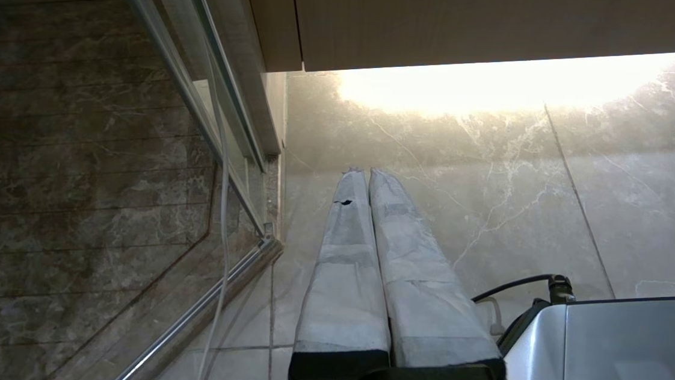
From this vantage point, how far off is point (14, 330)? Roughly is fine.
56 centimetres

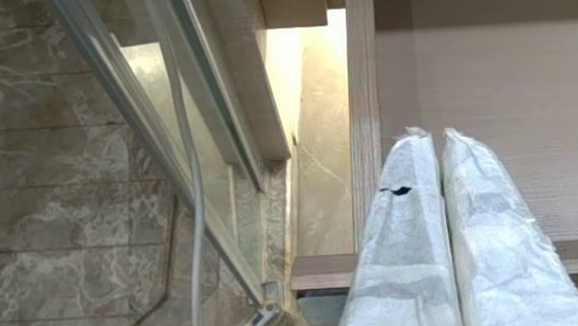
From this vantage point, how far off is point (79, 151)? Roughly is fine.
77 centimetres

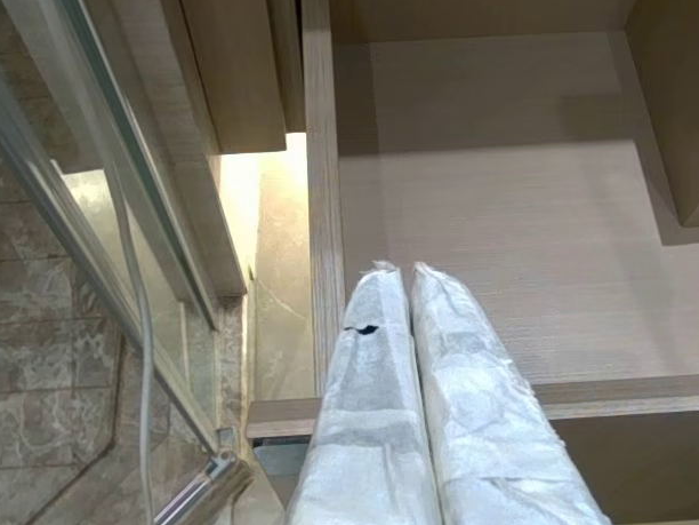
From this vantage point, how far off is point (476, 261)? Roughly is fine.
52 centimetres

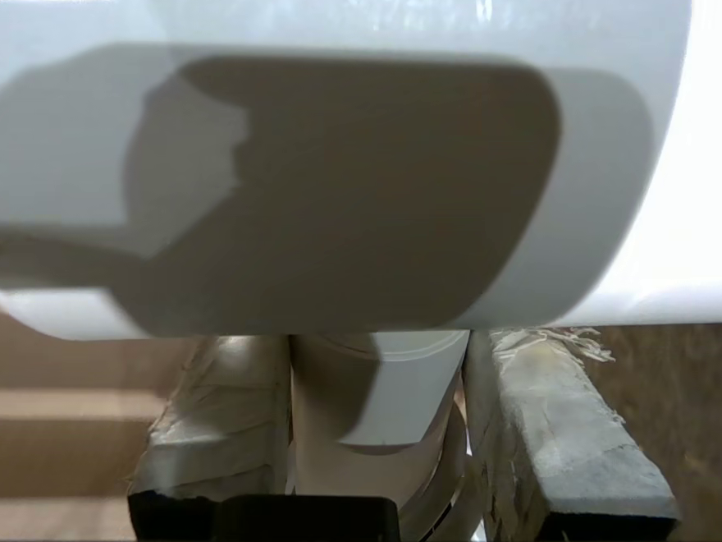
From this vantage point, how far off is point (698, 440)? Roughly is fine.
34 centimetres

